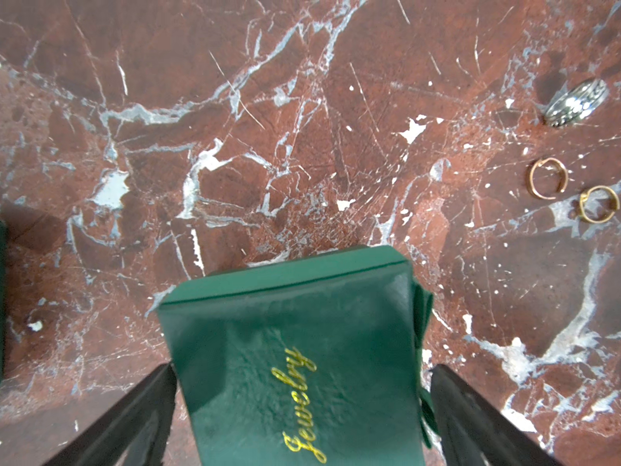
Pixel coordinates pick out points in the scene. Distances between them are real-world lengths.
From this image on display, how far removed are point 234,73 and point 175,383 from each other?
5.21 inches

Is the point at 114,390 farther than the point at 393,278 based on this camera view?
Yes

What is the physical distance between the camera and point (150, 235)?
0.440 feet

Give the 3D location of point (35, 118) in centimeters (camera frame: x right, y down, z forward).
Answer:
(-13.8, -5.4, 12.9)

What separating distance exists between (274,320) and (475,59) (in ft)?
0.508

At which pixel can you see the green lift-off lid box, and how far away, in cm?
(297, 342), 8.6 cm

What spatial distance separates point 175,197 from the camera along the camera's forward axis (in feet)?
0.438

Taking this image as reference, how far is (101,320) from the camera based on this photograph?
5.34 inches

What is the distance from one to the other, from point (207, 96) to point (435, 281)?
0.489ft

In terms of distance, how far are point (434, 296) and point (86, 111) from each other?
0.201 meters

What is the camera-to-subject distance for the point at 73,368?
13.7 centimetres

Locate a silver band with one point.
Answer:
[575,102]

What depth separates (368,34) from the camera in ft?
0.435

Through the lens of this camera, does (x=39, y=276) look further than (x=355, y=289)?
Yes

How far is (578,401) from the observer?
5.84 inches

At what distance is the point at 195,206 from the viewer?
0.134 metres

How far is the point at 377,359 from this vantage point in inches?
3.50

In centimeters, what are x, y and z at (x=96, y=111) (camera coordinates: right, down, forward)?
(-10.8, -5.7, 13.0)
